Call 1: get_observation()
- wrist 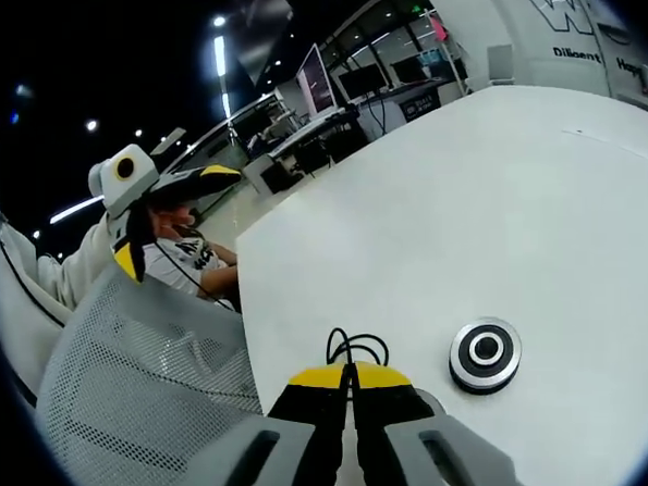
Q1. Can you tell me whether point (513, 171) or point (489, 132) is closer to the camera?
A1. point (513, 171)

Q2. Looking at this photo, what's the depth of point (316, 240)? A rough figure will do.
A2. ~0.31 m

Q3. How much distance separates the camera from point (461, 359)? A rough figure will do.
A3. ~0.09 m

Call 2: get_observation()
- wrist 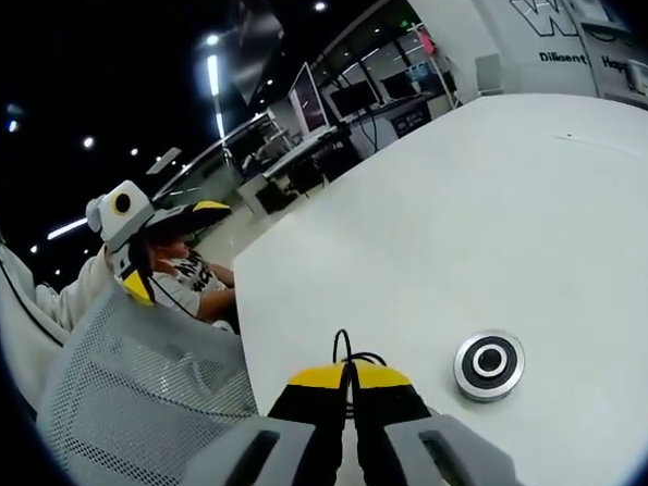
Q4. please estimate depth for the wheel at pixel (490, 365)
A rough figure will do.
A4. ~0.08 m

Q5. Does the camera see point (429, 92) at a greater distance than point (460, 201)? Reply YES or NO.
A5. YES

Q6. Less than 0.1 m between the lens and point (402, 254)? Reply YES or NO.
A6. NO

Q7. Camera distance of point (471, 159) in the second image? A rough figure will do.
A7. ~0.30 m

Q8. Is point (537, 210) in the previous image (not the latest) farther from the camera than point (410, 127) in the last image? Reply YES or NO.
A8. NO

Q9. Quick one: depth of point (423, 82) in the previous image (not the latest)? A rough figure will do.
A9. ~1.74 m

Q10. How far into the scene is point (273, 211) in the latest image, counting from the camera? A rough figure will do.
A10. ~3.83 m

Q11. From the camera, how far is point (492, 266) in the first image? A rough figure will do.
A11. ~0.14 m

